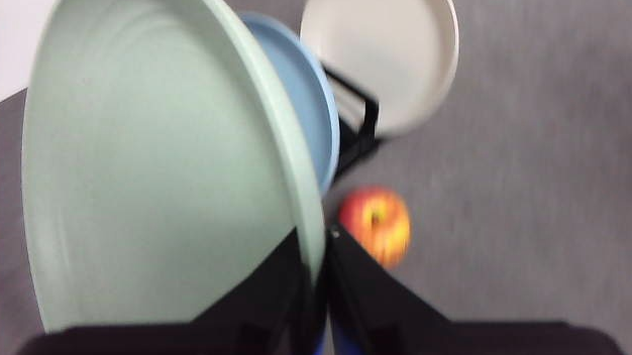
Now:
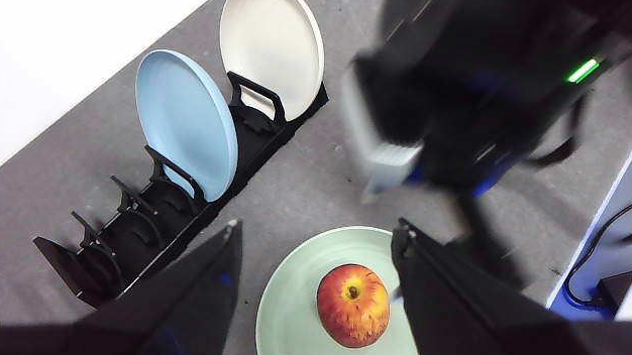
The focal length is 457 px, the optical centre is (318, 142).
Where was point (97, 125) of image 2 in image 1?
hidden
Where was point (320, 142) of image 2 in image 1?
[409, 170]
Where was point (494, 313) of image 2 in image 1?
on the gripper
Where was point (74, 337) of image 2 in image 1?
on the gripper
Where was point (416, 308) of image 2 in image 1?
on the gripper
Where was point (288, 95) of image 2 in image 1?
[383, 103]
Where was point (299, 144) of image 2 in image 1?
[381, 166]
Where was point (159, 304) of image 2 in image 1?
on the gripper
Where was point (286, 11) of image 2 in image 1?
out of view
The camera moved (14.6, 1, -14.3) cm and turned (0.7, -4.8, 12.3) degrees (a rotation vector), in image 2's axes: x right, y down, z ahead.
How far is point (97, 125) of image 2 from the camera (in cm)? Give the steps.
In image 1: hidden, so can't triangulate
Estimated depth ≈ 78.8 cm
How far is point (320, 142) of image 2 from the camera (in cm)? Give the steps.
In image 1: (409, 170)
Lens distortion: small
Without the rotation = (409, 170) rotated by (-0.7, 4.8, -12.3) degrees = (454, 152)
Shift in x = 454 - 320 = 134 px
Pixels from centre = 454 - 318 = 136 px
Depth = (focal length × move right - pixels from centre × move ahead) / shift = (457 × 14.6 - 136 × (-14.3)) / 134 = (6672.2 - (-1944.8)) / 134 = 8617 / 134 = 64.3 cm
